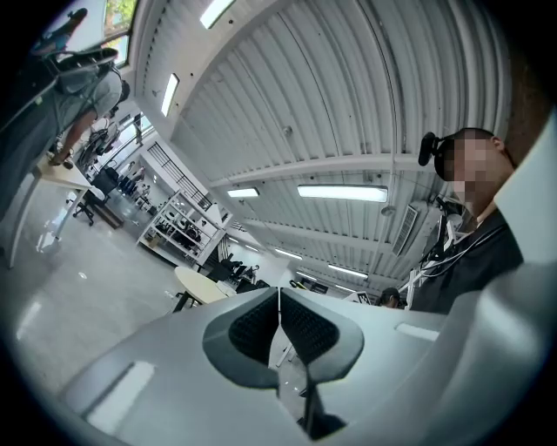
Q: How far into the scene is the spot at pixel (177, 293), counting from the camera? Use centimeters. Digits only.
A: 219.9
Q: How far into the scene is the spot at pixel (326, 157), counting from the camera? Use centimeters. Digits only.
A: 166.3
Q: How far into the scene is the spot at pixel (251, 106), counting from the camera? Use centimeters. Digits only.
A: 150.4
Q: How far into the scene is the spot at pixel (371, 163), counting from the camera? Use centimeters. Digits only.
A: 123.5
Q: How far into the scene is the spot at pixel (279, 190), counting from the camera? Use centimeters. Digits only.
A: 282.7
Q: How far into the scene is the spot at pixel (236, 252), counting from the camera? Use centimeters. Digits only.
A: 761.3
